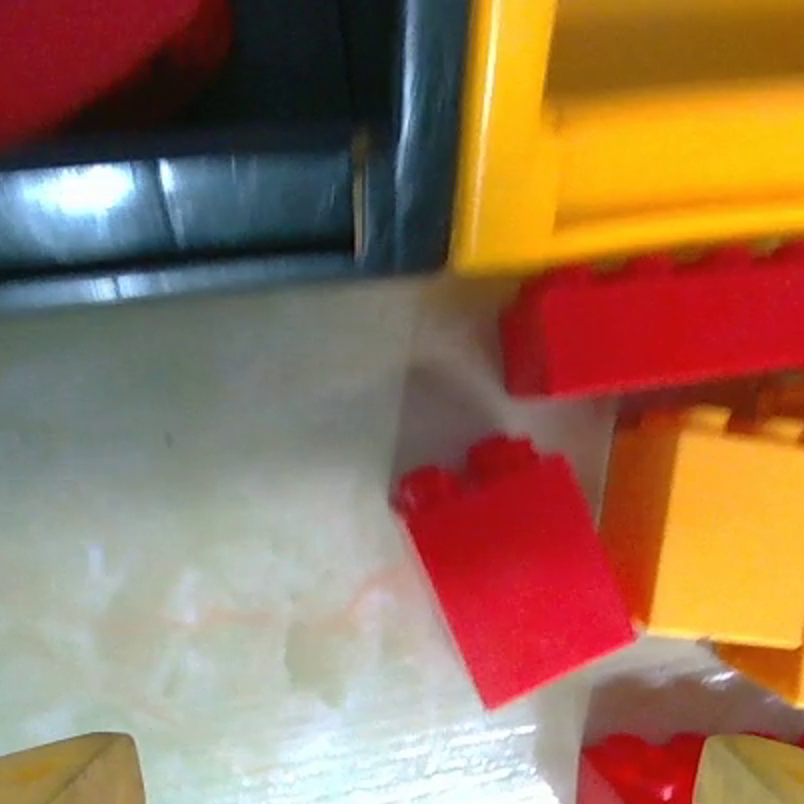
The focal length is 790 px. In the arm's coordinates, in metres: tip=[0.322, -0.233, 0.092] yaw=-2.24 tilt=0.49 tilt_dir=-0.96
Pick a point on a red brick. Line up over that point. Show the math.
Red brick: at (19, 71)
Where the gripper would land: (364, 603)
Gap right in the picture: about -0.058 m
Gap up in the picture: about 0.092 m
Picture right, in the arm's axes = (cos(yaw), sin(yaw)) = (cos(-2.24), sin(-2.24)) = (-0.620, -0.784)
Picture up, in the arm's axes = (-sin(yaw), cos(yaw)) = (0.784, -0.620)
Move = gap right * picture right + gap up * picture up = -0.058 * (-0.620, -0.784) + 0.092 * (0.784, -0.620) = (0.108, -0.012) m
New position = tip + move = (0.322, -0.233) + (0.108, -0.012) = (0.430, -0.245) m
Length of the move = sqrt(0.108^2 + (-0.012)^2) = 0.109 m
Lined up to begin with (within 0.02 m)? 0.109 >= 0.02, so no
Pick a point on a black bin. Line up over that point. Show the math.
Black bin: at (69, 211)
Where the gripper would land: (364, 603)
Gap right in the picture: about -0.050 m
Gap up in the picture: about 0.069 m
Picture right, in the arm's axes = (cos(yaw), sin(yaw)) = (cos(-2.24), sin(-2.24)) = (-0.620, -0.784)
Picture up, in the arm's axes = (-sin(yaw), cos(yaw)) = (0.784, -0.620)
Move = gap right * picture right + gap up * picture up = -0.050 * (-0.620, -0.784) + 0.069 * (0.784, -0.620) = (0.085, -0.004) m
New position = tip + move = (0.322, -0.233) + (0.085, -0.004) = (0.407, -0.237) m
Length of the move = sqrt(0.085^2 + (-0.004)^2) = 0.085 m
Lined up to begin with (within 0.02 m)? 0.085 >= 0.02, so no
